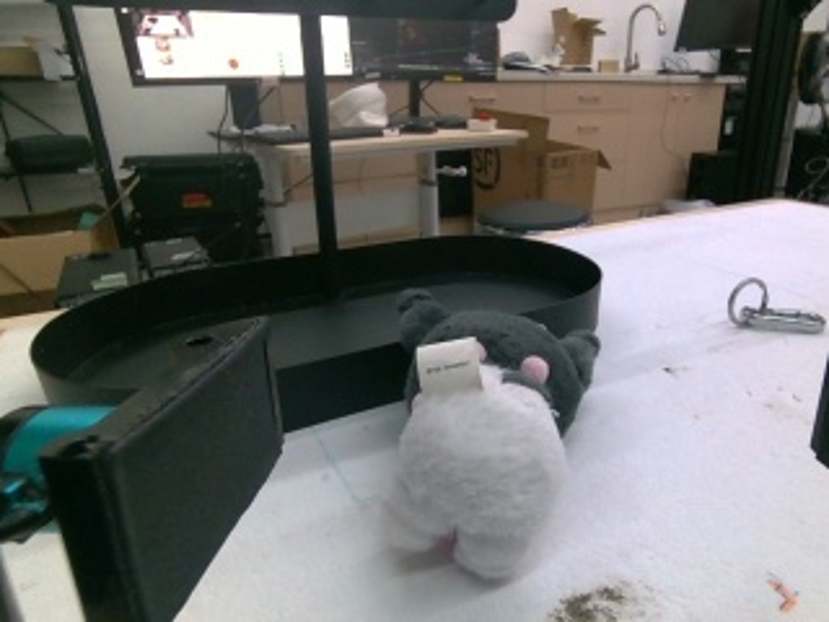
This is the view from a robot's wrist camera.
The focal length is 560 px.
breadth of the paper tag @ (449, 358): 1.7 cm
